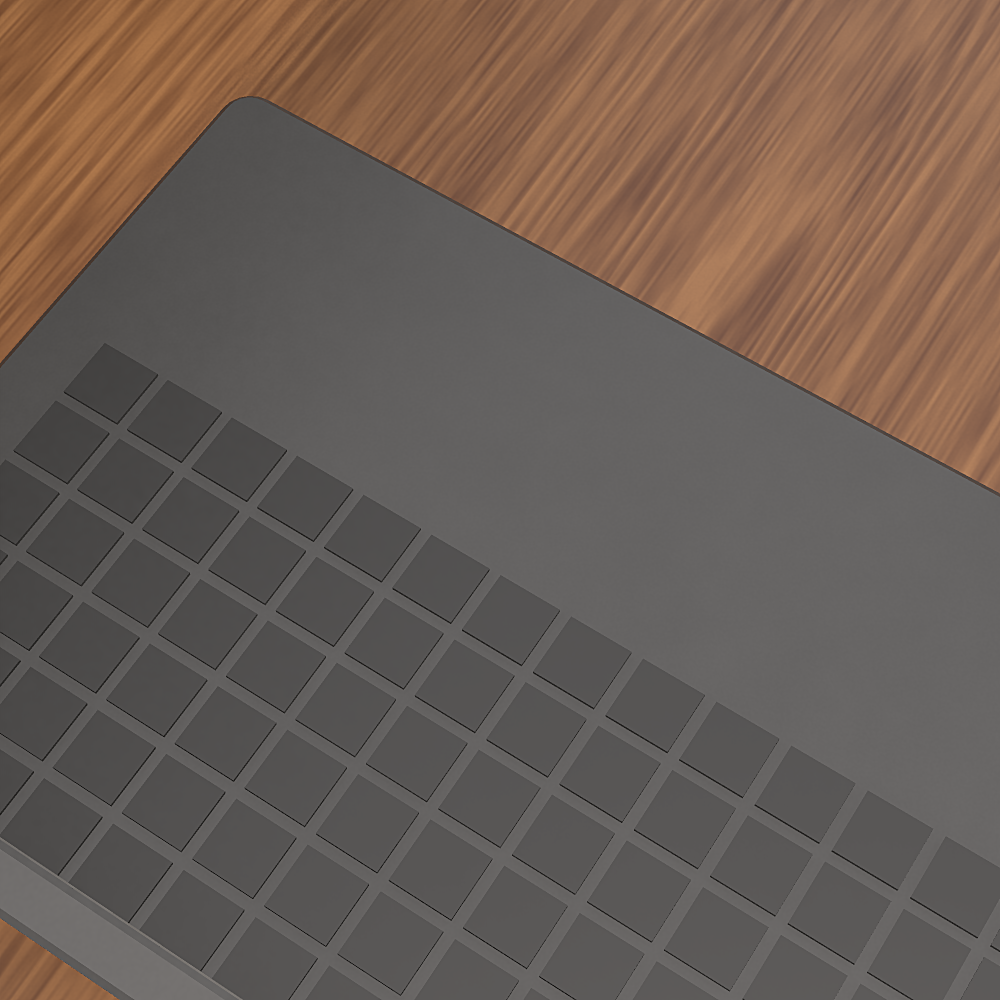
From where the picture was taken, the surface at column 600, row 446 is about 509 mm away.
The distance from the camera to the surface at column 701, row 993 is 448 mm.
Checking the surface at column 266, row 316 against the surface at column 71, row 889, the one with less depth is the surface at column 71, row 889.
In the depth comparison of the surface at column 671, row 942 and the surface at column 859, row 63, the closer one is the surface at column 671, row 942.
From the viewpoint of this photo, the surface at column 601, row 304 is 527 mm away.
